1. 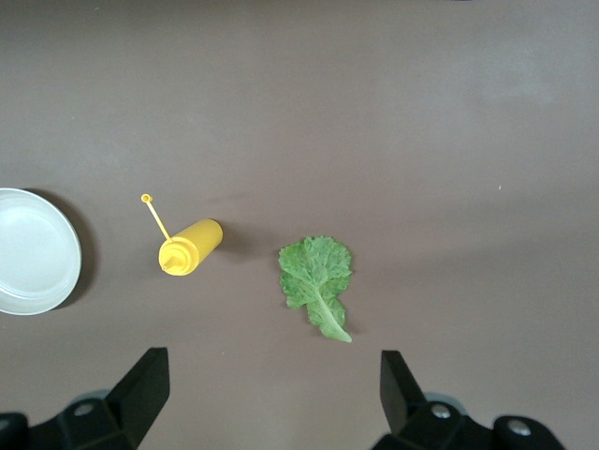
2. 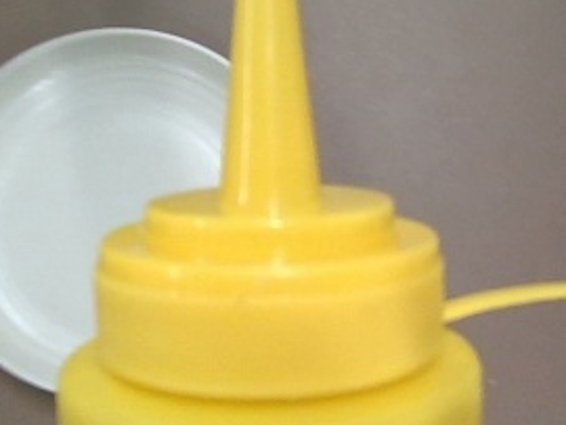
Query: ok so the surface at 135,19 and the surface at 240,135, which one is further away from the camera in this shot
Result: The surface at 135,19.
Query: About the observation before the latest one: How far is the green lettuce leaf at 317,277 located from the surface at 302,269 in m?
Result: 0.026 m.
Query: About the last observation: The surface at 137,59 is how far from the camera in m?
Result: 0.456 m.
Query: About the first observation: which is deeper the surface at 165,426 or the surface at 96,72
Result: The surface at 165,426.
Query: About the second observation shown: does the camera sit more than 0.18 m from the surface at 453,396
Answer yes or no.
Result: No.
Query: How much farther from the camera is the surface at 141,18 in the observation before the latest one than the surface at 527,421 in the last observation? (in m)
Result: 0.076 m.
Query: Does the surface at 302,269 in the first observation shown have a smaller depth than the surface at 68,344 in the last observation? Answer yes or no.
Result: No.
